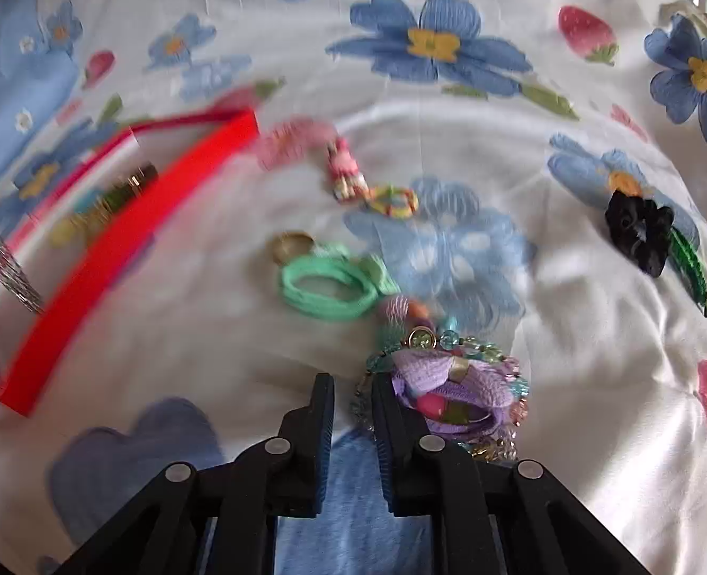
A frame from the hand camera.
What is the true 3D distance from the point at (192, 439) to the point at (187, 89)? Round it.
Around 47 centimeters.
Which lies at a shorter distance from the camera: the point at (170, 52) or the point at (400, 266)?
Looks like the point at (400, 266).
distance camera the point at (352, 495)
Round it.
It's about 10 centimeters away.
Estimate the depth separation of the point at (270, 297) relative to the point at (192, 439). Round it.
Looks like 5 centimeters.
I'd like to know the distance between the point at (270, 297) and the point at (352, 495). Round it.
Just about 10 centimeters.
